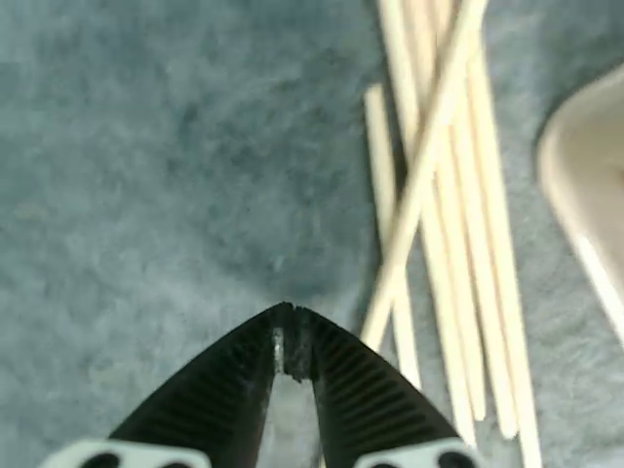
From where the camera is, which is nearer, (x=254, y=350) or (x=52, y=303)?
(x=254, y=350)

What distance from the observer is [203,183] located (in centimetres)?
11.8

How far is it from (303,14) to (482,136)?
5.5cm

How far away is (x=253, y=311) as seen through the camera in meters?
0.13

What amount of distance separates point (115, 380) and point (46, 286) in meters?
0.04

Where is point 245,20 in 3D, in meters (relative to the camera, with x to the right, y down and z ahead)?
(-0.019, -0.052, 0.108)

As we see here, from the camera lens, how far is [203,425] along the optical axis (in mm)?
83

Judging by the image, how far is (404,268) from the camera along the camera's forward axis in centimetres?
12.4

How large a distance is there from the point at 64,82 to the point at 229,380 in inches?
3.32

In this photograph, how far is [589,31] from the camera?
0.363ft

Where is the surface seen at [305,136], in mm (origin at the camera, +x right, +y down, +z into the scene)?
(-5, -26, 116)

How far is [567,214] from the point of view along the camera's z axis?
0.12m

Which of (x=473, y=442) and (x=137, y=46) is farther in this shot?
(x=473, y=442)

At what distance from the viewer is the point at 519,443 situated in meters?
0.14

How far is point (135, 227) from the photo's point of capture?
121mm

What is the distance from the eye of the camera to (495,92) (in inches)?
4.49

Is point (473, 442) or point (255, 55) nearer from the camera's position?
point (255, 55)

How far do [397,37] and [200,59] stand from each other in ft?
0.16

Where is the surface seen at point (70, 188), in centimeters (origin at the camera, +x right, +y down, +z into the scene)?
(-6.8, -1.2, 11.8)

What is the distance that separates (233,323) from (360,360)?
44mm

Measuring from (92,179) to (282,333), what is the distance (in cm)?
6.5
